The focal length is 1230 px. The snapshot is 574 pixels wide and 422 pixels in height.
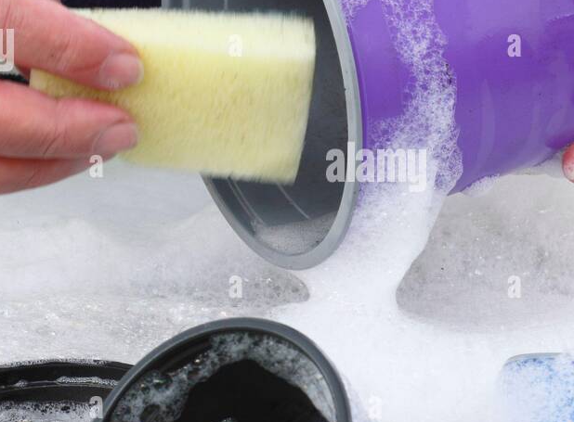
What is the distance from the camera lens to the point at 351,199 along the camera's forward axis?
694 mm

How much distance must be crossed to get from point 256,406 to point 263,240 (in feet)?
0.67

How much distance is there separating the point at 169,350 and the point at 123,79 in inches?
6.3

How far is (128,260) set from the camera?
94cm

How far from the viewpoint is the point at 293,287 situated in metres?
0.91

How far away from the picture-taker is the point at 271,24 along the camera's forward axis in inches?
28.9

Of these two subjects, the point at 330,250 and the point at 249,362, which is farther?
the point at 330,250

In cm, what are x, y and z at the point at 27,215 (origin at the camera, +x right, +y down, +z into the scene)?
(-21, 0, 104)

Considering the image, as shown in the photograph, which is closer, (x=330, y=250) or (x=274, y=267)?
(x=330, y=250)

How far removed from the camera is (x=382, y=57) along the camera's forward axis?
66cm

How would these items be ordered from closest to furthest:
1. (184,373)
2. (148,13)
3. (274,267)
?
(184,373), (148,13), (274,267)

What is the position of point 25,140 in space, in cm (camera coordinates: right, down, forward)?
(-14, -4, 68)

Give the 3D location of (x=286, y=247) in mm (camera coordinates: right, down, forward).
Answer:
(0, 24, 820)

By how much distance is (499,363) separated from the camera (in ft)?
2.44

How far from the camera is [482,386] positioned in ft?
2.38

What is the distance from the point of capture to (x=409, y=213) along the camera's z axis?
729 mm

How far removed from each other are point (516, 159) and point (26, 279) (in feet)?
1.27

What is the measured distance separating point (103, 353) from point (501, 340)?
260 millimetres

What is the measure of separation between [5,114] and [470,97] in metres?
0.26

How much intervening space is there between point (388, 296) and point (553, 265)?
0.21m

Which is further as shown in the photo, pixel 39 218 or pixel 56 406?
pixel 39 218

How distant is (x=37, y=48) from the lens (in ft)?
2.14

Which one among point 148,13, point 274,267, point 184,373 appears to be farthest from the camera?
point 274,267
